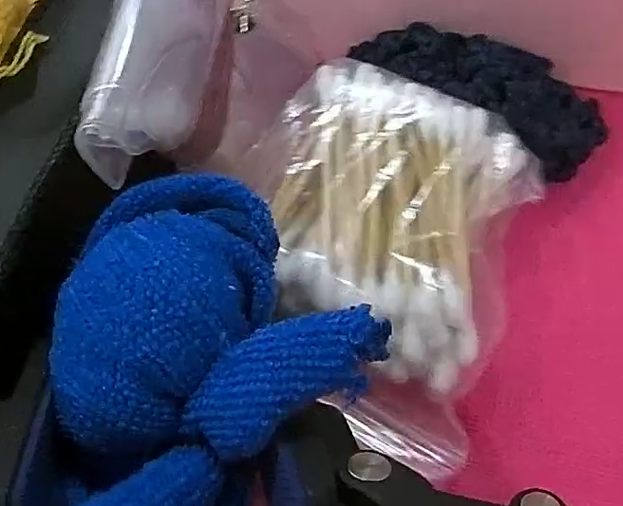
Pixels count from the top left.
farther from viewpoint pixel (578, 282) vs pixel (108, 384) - Pixel (578, 282).
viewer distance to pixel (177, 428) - 8.2 centimetres.
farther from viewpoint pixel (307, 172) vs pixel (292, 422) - Pixel (307, 172).
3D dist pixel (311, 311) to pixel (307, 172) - 3.5 centimetres.
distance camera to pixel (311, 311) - 12.6 centimetres.
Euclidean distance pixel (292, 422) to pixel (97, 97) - 7.3 centimetres.
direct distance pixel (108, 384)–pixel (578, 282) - 12.1 centimetres.
